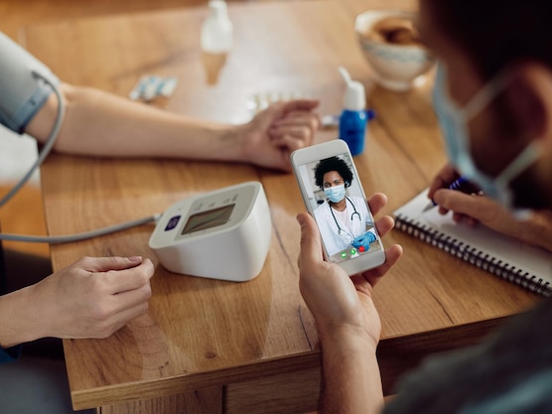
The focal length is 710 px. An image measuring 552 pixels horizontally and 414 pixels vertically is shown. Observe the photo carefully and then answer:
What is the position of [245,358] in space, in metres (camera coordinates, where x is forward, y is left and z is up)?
(0.87, 0.04, -0.19)

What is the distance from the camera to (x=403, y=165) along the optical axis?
1.22m

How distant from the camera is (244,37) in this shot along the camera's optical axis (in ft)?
5.15

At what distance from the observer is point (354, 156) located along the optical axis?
1.24 meters

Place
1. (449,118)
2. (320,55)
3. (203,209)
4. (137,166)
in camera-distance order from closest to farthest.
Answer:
(449,118) → (203,209) → (137,166) → (320,55)

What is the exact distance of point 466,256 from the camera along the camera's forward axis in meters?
1.03

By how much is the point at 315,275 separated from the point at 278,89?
23.9 inches

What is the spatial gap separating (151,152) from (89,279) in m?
0.38

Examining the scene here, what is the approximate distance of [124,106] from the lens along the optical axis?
4.18ft

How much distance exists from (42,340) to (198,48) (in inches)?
27.3

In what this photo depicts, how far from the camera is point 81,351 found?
882 mm

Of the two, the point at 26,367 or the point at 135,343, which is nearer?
the point at 135,343

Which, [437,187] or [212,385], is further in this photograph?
[437,187]

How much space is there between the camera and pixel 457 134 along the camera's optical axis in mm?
586

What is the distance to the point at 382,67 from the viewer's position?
1.39 metres

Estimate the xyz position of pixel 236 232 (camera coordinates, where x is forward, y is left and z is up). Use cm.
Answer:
(94, 5, -3)

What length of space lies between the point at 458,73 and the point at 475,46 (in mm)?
32

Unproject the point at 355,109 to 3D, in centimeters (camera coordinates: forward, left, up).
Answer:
(121, -14, 16)

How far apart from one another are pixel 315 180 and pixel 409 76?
513mm

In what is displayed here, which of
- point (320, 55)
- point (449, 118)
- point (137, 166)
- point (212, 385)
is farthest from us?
point (320, 55)

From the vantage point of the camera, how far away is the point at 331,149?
3.22ft

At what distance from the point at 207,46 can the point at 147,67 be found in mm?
134

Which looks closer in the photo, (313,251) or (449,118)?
(449,118)
